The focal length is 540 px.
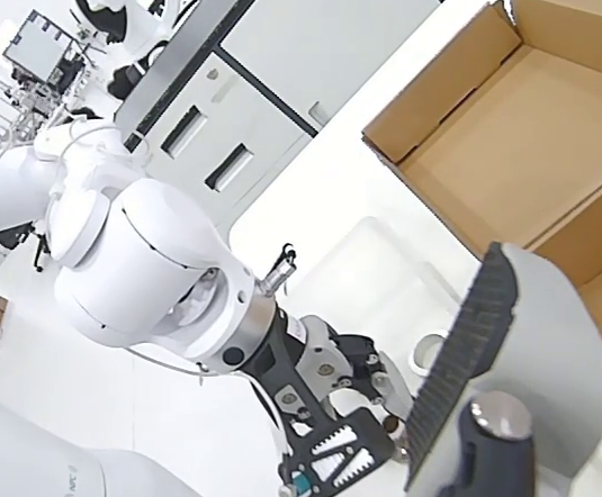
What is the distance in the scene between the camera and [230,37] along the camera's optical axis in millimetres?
996

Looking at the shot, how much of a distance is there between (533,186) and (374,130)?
8.62 inches

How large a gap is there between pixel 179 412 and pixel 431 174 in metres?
1.74

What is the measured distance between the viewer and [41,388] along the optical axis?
3.22m

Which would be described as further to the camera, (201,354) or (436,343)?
(436,343)

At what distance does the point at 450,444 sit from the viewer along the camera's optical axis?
78 mm

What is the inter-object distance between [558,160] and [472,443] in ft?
1.76

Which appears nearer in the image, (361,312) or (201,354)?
(201,354)

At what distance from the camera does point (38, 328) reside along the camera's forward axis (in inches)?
151.55

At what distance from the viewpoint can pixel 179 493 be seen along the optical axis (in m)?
0.56

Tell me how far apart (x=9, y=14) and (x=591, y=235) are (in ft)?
18.26

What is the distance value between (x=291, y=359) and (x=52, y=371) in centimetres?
338.7

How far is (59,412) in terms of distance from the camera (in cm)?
286.5

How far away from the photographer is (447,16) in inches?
33.66

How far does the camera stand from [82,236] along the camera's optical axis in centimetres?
31.8

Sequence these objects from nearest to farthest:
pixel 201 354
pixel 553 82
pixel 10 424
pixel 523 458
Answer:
1. pixel 523 458
2. pixel 201 354
3. pixel 10 424
4. pixel 553 82

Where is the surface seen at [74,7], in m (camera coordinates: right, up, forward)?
(-0.770, 0.816, 1.735)

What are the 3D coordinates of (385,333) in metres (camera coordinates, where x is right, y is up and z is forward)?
(0.083, -0.090, 0.589)

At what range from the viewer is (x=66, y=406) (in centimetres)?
285.9

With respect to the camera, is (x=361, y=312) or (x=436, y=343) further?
(x=361, y=312)

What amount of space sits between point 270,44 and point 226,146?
0.21 metres

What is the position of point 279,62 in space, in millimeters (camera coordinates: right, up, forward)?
(-52, 362, 1055)

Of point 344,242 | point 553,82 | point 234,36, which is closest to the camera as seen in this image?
point 553,82
